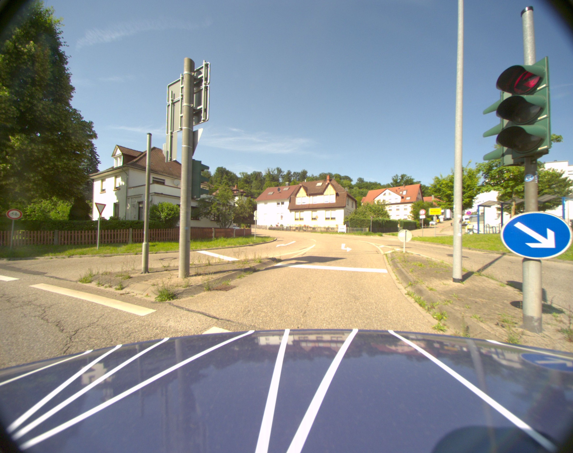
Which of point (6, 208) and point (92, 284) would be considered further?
point (6, 208)

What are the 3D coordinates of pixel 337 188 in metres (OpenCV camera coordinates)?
(9.80, -7.92, 39.85)

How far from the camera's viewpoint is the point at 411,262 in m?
8.64

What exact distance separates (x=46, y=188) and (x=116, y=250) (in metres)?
6.22

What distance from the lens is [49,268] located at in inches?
343

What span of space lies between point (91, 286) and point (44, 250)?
399 inches

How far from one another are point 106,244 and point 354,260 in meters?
15.6

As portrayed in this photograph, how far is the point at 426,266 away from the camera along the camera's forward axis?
7715mm

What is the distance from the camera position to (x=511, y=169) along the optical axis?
13526mm

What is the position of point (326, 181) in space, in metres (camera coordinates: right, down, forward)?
(8.41, -10.21, 43.84)

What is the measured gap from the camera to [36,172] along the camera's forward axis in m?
12.0

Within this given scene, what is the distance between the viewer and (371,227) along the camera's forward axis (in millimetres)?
34207

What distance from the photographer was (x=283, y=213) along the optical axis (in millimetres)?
43891

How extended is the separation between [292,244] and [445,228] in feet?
176

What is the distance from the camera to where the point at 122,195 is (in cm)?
2142

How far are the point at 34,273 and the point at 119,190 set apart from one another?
17123 mm

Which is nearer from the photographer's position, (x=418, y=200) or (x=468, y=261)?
(x=468, y=261)

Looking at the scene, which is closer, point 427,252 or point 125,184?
point 427,252

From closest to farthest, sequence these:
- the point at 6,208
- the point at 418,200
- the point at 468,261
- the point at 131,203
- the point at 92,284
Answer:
the point at 92,284, the point at 468,261, the point at 6,208, the point at 131,203, the point at 418,200

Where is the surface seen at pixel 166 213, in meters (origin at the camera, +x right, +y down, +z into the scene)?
(-9.08, -1.14, 15.06)

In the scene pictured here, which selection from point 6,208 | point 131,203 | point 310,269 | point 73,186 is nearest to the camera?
point 310,269

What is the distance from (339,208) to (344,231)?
6.90 metres

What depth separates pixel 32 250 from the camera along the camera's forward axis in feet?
37.9
